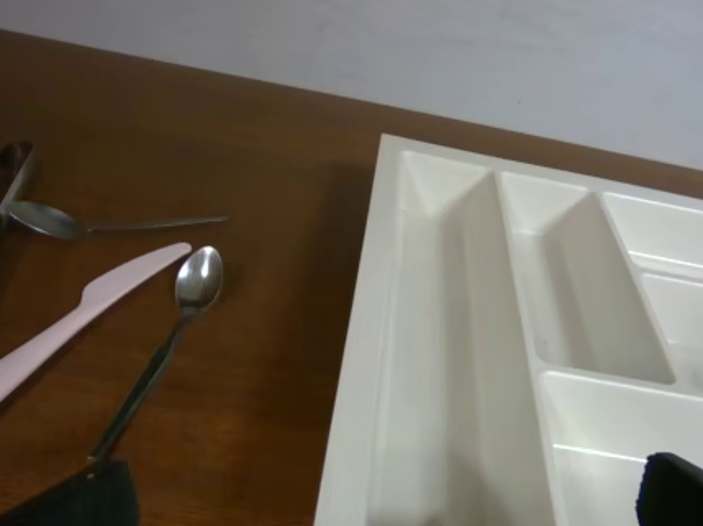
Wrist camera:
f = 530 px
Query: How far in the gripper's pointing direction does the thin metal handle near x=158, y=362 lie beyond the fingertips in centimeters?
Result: 16.3 cm
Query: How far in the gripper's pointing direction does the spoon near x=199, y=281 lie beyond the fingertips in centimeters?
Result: 20.9 cm
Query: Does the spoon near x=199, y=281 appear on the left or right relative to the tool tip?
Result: left
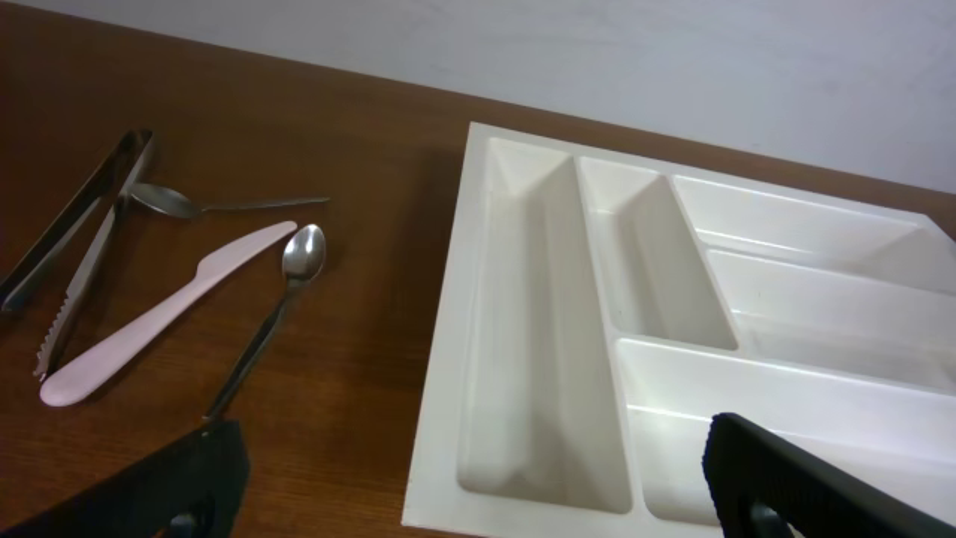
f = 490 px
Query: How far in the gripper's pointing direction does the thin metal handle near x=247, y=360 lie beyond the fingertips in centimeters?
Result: 14.2 cm
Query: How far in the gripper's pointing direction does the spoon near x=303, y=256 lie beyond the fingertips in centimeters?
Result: 20.9 cm
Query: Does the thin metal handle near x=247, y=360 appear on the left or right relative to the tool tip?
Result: left
